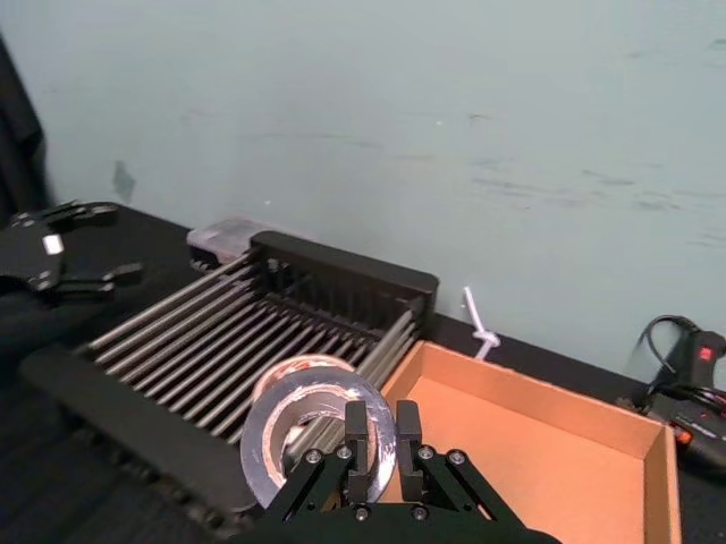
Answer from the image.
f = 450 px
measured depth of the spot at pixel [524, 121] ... 0.389 meters.
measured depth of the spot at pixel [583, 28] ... 0.339 meters.
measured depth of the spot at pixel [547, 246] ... 0.425 meters.
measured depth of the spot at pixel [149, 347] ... 0.390 meters.
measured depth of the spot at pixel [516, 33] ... 0.363 meters.
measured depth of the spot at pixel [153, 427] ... 0.260 meters.
